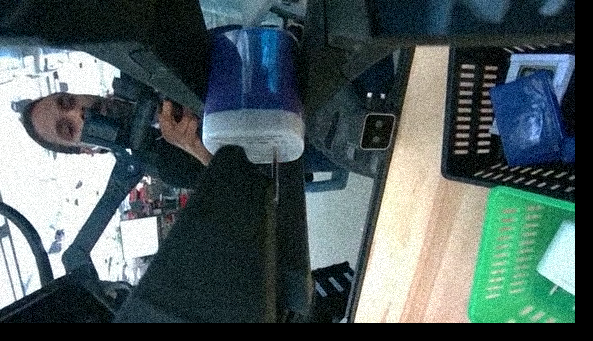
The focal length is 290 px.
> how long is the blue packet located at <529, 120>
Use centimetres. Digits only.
6.2
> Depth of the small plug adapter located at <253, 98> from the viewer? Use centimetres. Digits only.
7.9
